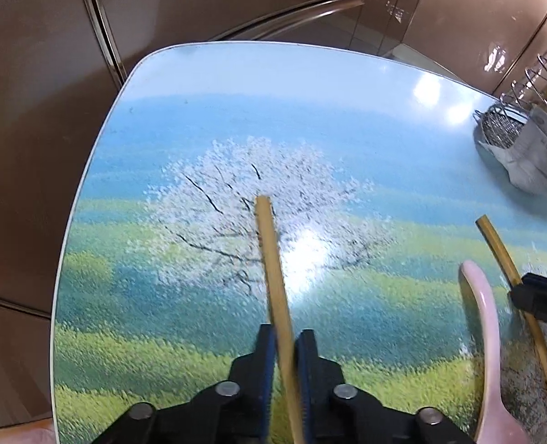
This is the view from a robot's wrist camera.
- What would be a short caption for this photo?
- Kitchen utensils on a landscape-printed tabletop
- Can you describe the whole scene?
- A gripper with black fingers reaches over a surface printed with a pale tree on blue and green bands. A thin wooden stick is at the fingers, while another stick, a pink utensil and a metal wire tool are on the right. Shiny brown panels stand behind the surface.
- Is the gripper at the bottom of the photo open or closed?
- Closed or nearly closed
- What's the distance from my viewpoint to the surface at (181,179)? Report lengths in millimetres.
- About 166 millimeters.
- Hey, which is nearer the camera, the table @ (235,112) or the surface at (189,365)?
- The surface at (189,365).
